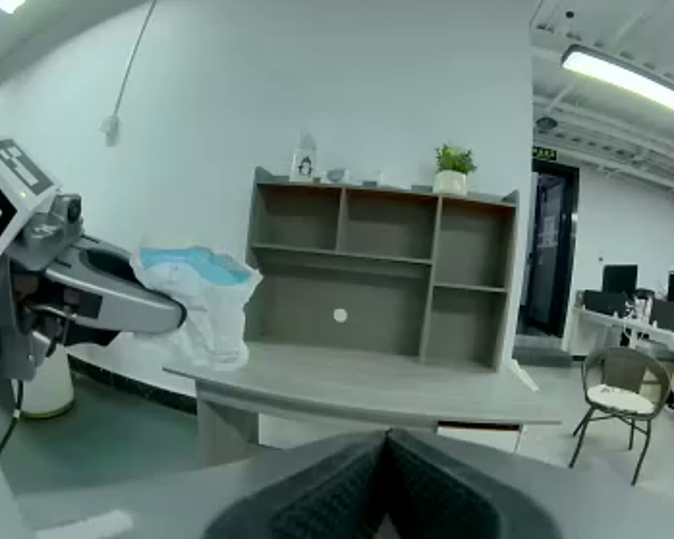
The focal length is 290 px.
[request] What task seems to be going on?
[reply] Robot handling a white and blue item
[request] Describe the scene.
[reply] A robot arm on the left holds a white and light blue item, which looks like a diaper or plastic packaging, near a grey desk with a shelf hutch. A potted plant and a few small items sit on top of the hutch. To the right are a dark doorway, a chair with a pale cushion and another desk with monitors.
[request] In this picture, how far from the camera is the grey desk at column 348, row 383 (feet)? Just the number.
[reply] 2.4
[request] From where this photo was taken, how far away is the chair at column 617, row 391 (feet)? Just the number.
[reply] 4.1
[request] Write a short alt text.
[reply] Robot gripper holding a white and blue item by a desk
